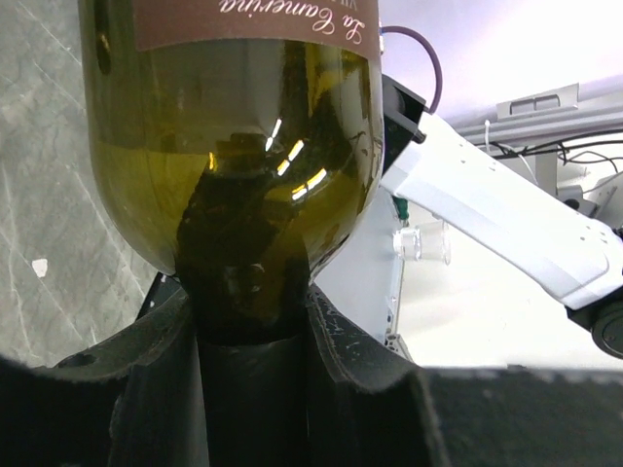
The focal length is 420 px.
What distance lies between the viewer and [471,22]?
55.3cm

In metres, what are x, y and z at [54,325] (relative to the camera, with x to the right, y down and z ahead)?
(-0.140, 0.050, 0.216)

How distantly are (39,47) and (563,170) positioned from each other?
2.466ft

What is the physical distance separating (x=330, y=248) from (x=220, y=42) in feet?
0.17

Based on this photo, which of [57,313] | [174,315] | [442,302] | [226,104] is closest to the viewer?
[226,104]

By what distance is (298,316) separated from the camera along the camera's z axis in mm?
110

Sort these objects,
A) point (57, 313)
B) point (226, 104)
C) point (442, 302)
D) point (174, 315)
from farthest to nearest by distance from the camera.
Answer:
point (442, 302)
point (57, 313)
point (174, 315)
point (226, 104)

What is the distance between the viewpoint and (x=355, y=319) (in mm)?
626

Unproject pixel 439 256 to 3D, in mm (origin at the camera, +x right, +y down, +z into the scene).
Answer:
(235, 43, 799)

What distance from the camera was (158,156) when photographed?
0.08m

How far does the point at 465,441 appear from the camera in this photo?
0.107 feet

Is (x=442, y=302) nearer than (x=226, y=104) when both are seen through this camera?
No

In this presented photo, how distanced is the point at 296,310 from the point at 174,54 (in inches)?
2.61

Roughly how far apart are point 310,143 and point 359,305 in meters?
0.58

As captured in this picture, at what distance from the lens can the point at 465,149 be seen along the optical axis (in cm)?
34.0

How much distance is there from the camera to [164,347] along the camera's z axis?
0.08 m

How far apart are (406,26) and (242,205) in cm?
57.3

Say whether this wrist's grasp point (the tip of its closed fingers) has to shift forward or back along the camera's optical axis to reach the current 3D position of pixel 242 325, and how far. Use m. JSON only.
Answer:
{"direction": "back", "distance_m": 0.047}

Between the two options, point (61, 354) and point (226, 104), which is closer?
point (226, 104)

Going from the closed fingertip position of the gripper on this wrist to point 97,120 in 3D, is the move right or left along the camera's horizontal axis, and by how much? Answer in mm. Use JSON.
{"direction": "left", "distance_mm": 27}

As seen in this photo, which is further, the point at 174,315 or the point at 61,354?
the point at 61,354

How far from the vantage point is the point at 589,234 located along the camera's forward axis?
0.35 meters

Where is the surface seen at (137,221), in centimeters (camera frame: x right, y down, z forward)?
(-3.8, -0.3, 8.9)

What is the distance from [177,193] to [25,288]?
17.5 cm

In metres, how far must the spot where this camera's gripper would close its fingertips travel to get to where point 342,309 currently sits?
0.45

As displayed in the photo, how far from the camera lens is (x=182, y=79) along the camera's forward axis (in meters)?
0.08

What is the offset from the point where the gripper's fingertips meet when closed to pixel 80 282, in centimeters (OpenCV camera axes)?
(-11.5, 1.0, 8.4)
